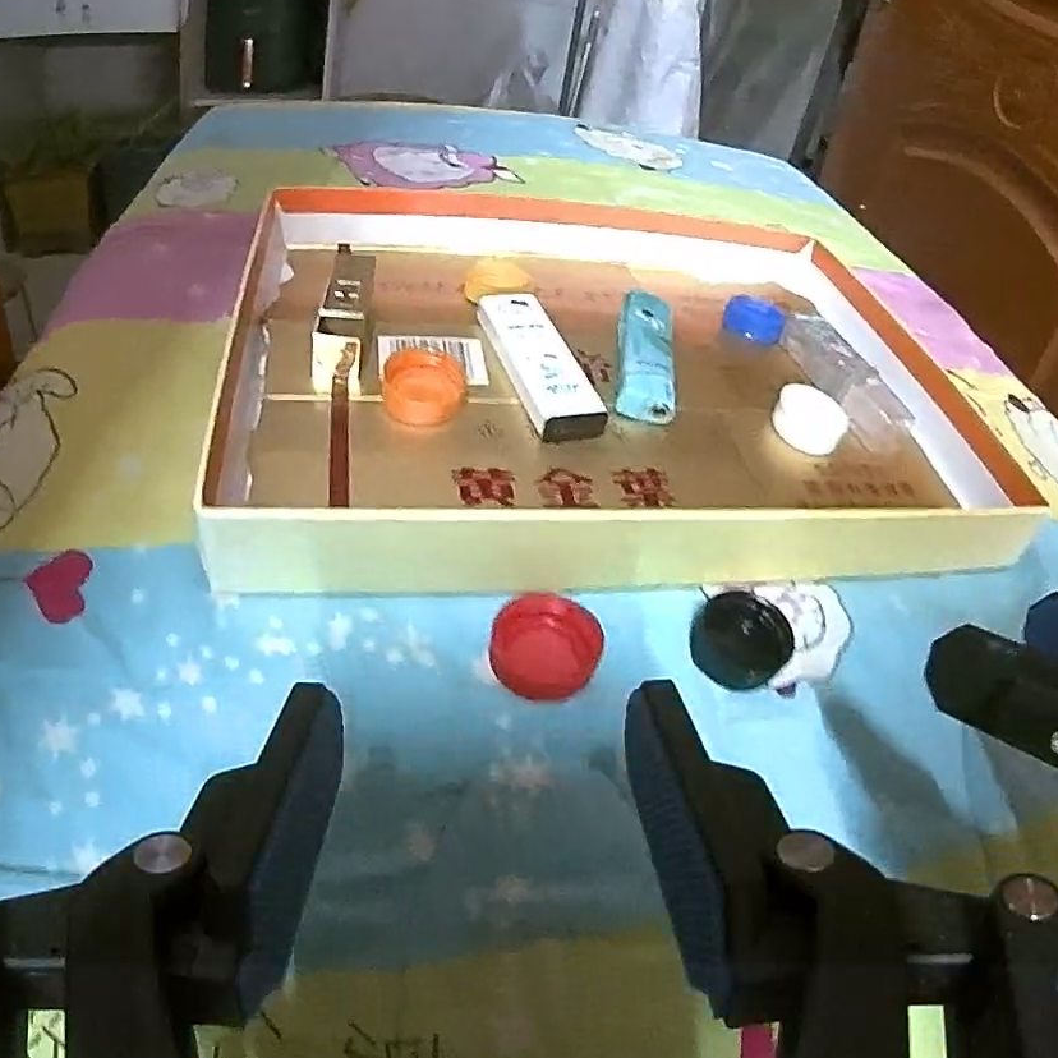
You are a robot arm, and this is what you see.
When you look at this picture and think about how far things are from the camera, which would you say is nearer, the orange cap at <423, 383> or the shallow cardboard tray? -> The shallow cardboard tray is in front.
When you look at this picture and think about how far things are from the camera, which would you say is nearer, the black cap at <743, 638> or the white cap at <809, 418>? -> The black cap is in front.
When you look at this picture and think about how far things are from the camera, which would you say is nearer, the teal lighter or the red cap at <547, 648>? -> The red cap is in front.
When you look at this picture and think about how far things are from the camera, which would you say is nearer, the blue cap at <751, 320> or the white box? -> The white box is in front.
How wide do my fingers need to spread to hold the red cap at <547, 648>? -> My estimate is 31 mm.
